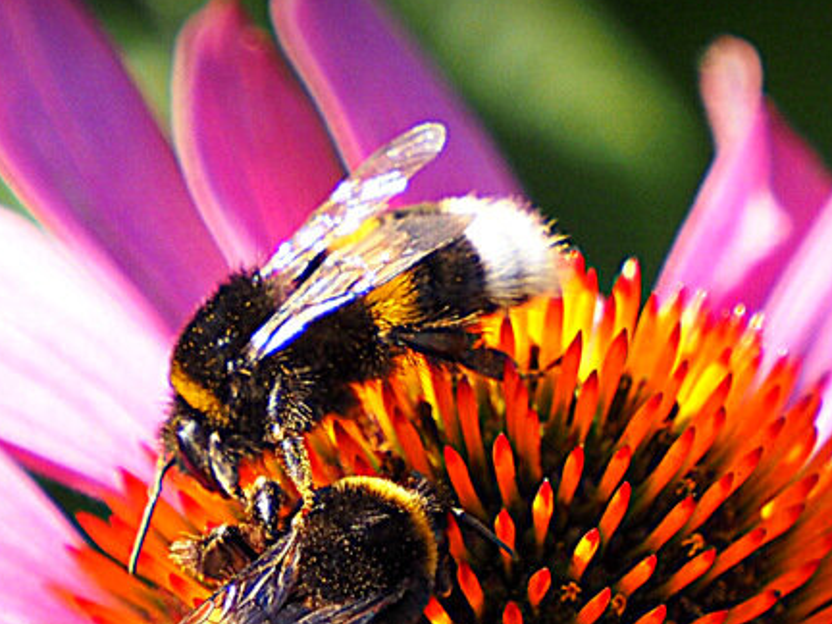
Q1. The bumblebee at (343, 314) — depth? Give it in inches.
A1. Estimated at 3.5 inches.

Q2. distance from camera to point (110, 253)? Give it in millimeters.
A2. Somewhere near 108 millimeters.

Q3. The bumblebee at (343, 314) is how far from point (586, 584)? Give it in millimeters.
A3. Around 14 millimeters, point to point.

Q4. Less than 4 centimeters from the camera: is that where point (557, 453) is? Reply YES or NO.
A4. NO

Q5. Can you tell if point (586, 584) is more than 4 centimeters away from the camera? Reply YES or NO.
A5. YES

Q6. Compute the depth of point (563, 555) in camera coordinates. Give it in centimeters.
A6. 9.0 centimeters, roughly.

